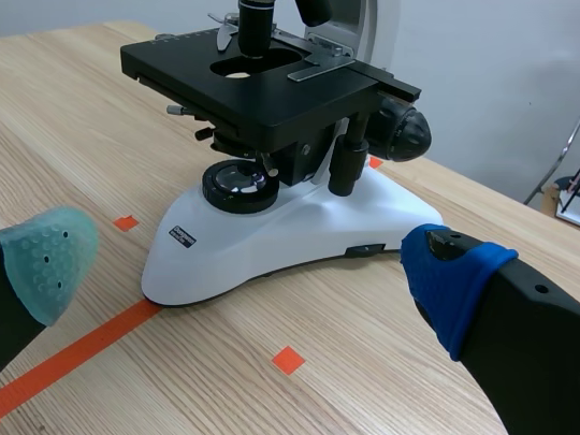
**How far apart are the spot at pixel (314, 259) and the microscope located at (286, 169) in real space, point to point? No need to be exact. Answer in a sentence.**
A straight line from the spot at pixel (314, 259) to the microscope located at (286, 169) would be 97 mm long.

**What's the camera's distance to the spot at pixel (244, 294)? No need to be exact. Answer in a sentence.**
The spot at pixel (244, 294) is at a depth of 372 mm.

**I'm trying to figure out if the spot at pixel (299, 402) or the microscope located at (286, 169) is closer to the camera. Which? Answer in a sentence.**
Depth-wise, of the spot at pixel (299, 402) and the microscope located at (286, 169), the nearer is the spot at pixel (299, 402).

